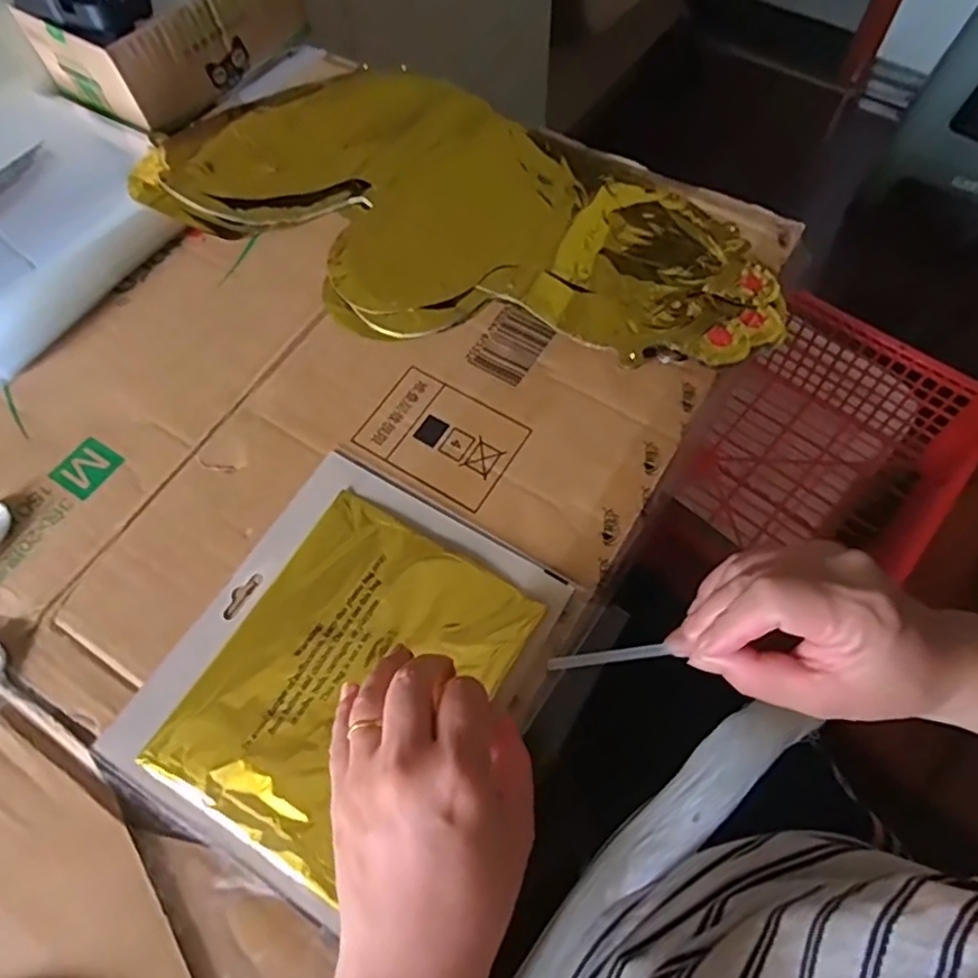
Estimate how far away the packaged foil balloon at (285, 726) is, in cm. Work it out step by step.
Endpoints: (447, 514), (207, 842)
Actual size ≈ 21.0 cm
Apparent size = √((447 − 207)² + (842 − 514)²) = 406 px
Focal length ≈ 650 px
Distance = focal length × actual size / apparent size = 650 × 21.0 / 406 = 33.6 cm
